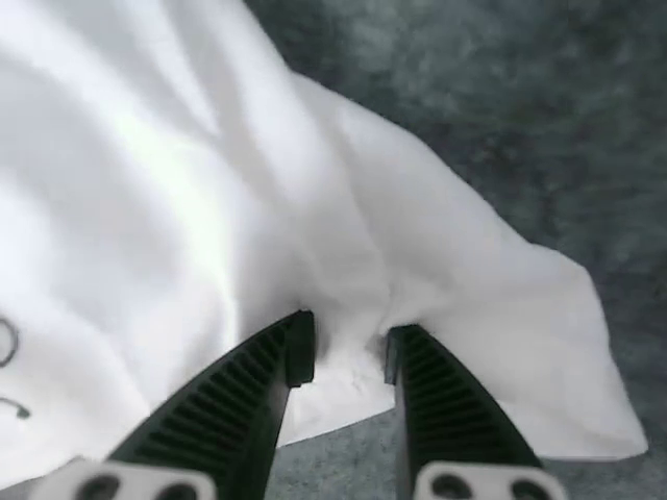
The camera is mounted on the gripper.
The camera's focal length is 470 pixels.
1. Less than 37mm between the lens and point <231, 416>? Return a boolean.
false
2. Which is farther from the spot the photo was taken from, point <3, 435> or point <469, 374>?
point <3, 435>
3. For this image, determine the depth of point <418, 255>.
113mm
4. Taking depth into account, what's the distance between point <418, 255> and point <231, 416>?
55mm
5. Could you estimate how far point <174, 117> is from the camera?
103mm
